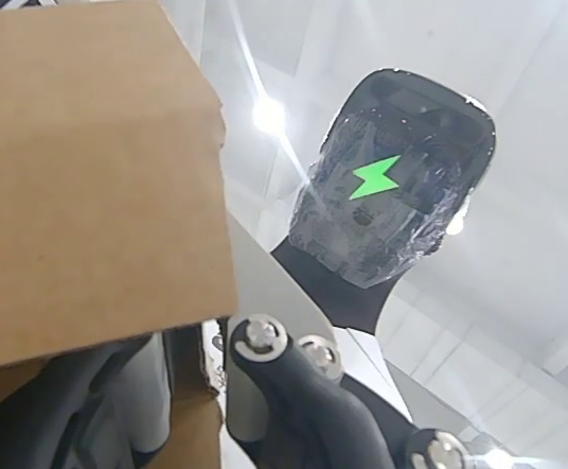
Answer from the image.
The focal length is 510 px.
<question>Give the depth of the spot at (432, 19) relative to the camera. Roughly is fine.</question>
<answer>around 4.28 meters</answer>
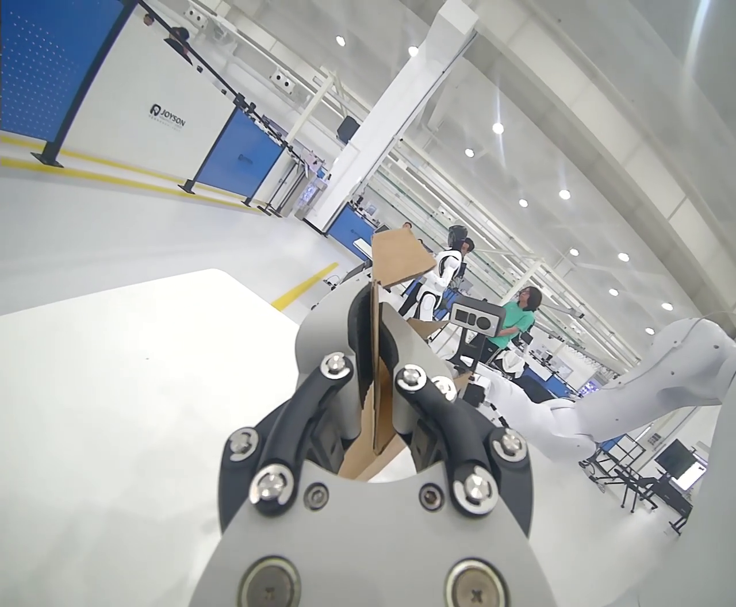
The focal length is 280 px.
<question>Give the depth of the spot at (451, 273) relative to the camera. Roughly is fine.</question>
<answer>around 2.51 meters</answer>
